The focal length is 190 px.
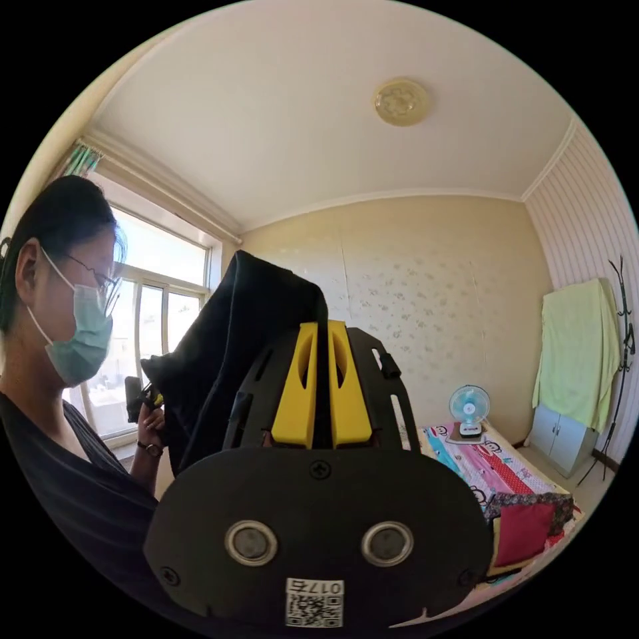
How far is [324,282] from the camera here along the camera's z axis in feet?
6.003

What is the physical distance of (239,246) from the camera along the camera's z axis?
81.99 inches

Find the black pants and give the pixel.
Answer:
[239,346]
